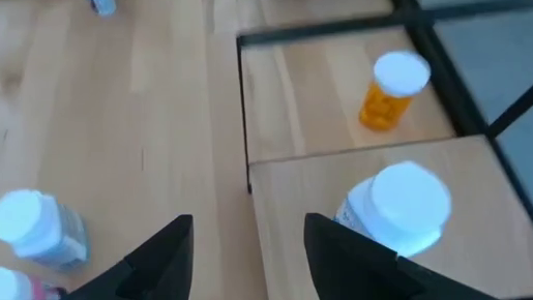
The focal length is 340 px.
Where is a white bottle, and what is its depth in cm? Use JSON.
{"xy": [394, 209], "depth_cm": 17.0}
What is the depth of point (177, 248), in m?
0.08
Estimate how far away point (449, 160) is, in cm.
26.8
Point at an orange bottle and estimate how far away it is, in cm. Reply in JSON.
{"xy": [402, 69], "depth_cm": 28.9}
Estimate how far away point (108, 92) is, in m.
0.40
